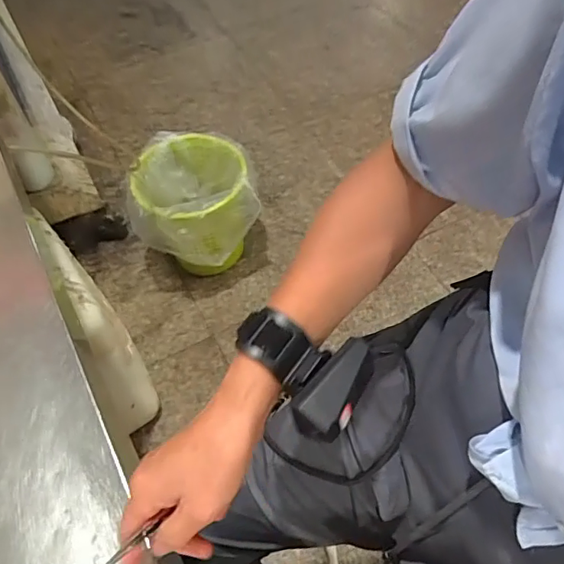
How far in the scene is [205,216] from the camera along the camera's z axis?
3.661 feet

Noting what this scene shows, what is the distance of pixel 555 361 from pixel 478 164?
0.137 meters

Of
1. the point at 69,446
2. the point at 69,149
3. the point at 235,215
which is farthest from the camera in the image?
the point at 69,149

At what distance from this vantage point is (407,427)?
40.1 cm

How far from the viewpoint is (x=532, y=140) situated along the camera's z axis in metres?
0.246

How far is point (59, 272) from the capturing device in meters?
0.858

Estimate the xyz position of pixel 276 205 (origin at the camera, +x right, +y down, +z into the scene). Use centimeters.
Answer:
(-1.5, -20.8, 145.0)

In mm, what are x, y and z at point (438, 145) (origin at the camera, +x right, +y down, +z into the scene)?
(96, -83, 319)

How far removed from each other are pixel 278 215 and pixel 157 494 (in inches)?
45.35

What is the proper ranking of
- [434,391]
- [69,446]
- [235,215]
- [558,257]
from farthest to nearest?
[235,215], [69,446], [434,391], [558,257]

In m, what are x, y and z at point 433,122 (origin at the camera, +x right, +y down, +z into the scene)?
(0.091, -0.095, 0.314)

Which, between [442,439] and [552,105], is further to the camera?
[442,439]

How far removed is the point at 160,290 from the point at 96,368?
466 millimetres

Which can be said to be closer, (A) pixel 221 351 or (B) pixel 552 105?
(B) pixel 552 105

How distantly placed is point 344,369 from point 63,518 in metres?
0.261

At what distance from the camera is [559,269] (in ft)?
0.725

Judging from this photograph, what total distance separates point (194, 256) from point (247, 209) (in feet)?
0.554

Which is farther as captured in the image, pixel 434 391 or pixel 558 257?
pixel 434 391

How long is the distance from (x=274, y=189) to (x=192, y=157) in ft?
1.000

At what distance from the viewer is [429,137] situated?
32.2 cm

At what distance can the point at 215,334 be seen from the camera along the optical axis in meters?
1.237

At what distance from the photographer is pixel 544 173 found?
25.2 cm

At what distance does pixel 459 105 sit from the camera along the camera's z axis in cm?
29.7
